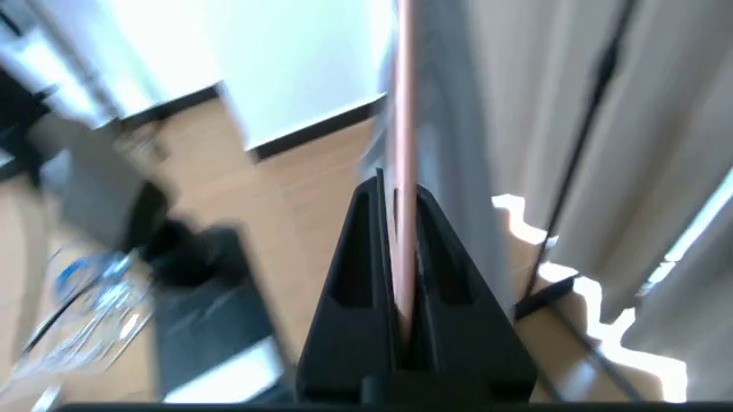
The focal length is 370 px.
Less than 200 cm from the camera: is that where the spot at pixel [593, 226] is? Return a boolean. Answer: true
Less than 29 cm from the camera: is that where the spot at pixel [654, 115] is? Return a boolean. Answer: false
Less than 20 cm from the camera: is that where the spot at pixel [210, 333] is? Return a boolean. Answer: false
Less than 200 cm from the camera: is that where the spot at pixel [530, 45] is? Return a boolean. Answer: true
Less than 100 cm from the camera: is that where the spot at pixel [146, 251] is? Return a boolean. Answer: true
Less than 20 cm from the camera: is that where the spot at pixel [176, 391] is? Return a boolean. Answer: false
